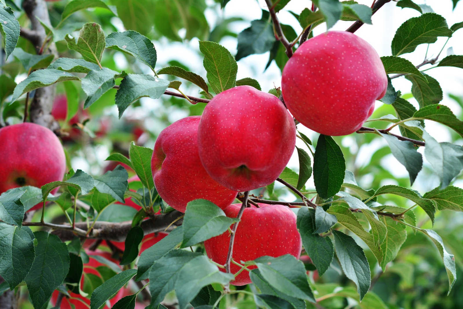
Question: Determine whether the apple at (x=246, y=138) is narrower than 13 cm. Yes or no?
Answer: Yes.

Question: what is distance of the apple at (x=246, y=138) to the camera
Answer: Approx. 50.3 cm.

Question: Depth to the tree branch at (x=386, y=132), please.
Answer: Approx. 54.0 cm.

